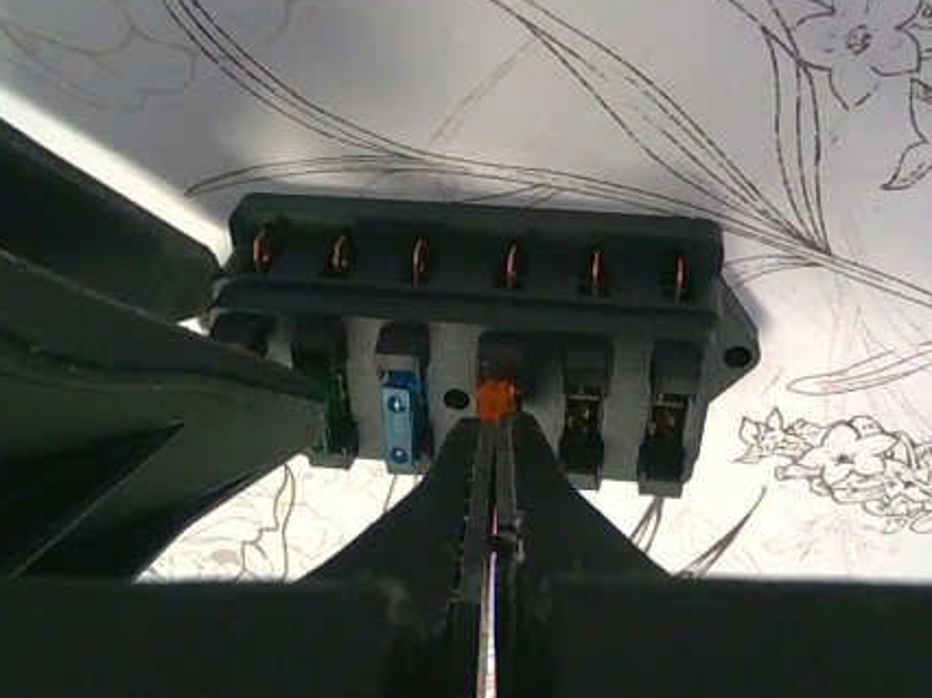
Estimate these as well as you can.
the flower-printed table cover located at (876, 33) side relative to gripper (left/right) - Right.
jaw tips to the flower-printed table cover located at (876, 33) forward along the tool axis - 45 mm.
